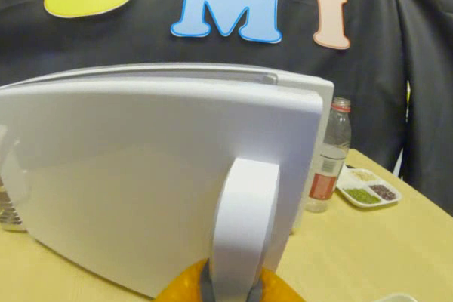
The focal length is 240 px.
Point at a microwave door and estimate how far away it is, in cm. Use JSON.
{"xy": [138, 169], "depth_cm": 13.1}
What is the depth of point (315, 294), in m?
0.264
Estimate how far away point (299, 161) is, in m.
0.109
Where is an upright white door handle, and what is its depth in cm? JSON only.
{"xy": [244, 222], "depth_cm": 9.5}
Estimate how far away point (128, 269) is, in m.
0.197
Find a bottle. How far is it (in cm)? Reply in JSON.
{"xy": [331, 154], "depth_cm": 37.7}
